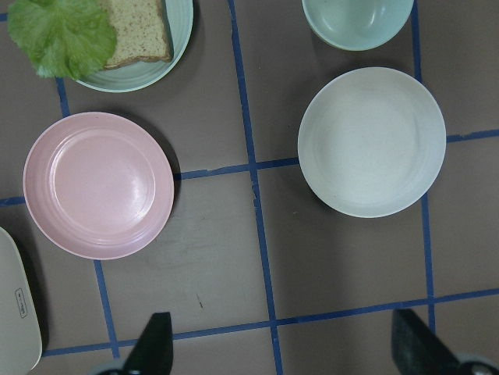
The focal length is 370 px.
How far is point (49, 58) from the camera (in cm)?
44.3
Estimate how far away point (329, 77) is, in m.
0.49
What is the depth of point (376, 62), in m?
0.49
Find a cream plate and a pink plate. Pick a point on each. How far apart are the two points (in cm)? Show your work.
Cream plate: at (372, 140), depth: about 50.0 cm
Pink plate: at (98, 195), depth: about 50.6 cm
Difference in the image plane: about 38.5 cm
Depth difference = 50.6 - 50.0 = 0.6 cm
Distance = sqrt(difference in the image plane^2 + depth difference^2) = sqrt(38.5^2 + 0.6^2) = 38.5 cm
